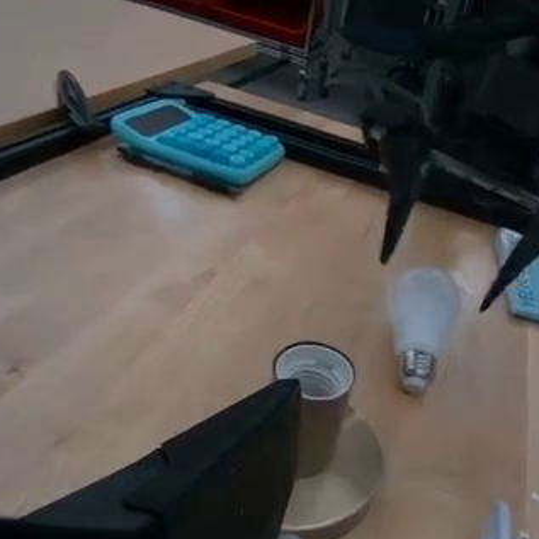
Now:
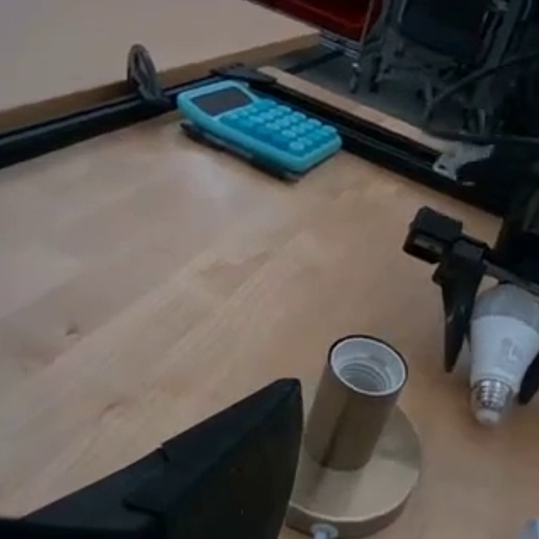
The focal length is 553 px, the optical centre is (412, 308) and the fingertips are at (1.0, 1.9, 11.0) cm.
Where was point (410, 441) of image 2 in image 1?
[370, 444]
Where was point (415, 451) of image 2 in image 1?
[376, 454]
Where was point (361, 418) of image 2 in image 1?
[317, 424]
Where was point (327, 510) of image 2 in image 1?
[291, 520]
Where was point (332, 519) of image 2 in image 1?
[295, 528]
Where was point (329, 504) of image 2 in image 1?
[290, 513]
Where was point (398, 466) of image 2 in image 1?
[359, 470]
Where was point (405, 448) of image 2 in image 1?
[365, 451]
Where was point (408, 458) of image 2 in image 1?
[369, 461]
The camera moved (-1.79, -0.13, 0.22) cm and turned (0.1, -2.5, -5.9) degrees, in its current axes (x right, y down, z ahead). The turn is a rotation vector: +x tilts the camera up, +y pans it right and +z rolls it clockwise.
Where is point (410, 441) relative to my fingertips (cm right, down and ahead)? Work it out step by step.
In image 1: (370, 444)
Lens distortion: small
Corrected for the turn = (370, 444) rotated by (-0.1, 2.5, 5.9) degrees = (380, 441)
Parallax in x = 380 - 410 = -30 px
Pixels from centre = 380 - 412 = -32 px
Depth = (focal length * move right - pixels from centre * move ahead) / parallax = (553 * (-1.79) - (-32) * 0.22) / (-30) = (-989.87 - (-7.04)) / (-30) = -982.83 / (-30) = 32.8 cm
Right of the camera = (x - centre x) * depth / focal length = (410 - 412) * 32.8 / 553 = -0.1 cm
Down from the camera = (y - centre y) * depth / focal length = (441 - 308) * 32.8 / 553 = 7.9 cm
From the fingertips = (right, down, depth) - fingertips = (-0.1, 7.9, 32.8) - (1.0, 1.9, 11.0) = (-1.1, 6.0, 21.8) cm
Would closing now pinch that exact spot? no
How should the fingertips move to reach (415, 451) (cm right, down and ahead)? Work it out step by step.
In image 1: (376, 454)
Lens distortion: small
Corrected for the turn = (376, 454) rotated by (-0.1, 2.5, 5.9) degrees = (385, 451)
Parallax in x = 385 - 415 = -30 px
Pixels from centre = 385 - 412 = -27 px
Depth = (focal length * move right - pixels from centre * move ahead) / parallax = (553 * (-1.79) - (-27) * 0.22) / (-30) = (-989.87 - (-5.94)) / (-30) = -983.93 / (-30) = 32.8 cm
Right of the camera = (x - centre x) * depth / focal length = (415 - 412) * 32.8 / 553 = 0.2 cm
Down from the camera = (y - centre y) * depth / focal length = (451 - 308) * 32.8 / 553 = 8.5 cm
From the fingertips = (right, down, depth) - fingertips = (0.2, 8.5, 32.8) - (1.0, 1.9, 11.0) = (-0.8, 6.6, 21.8) cm
Would closing now pinch that exact spot? no
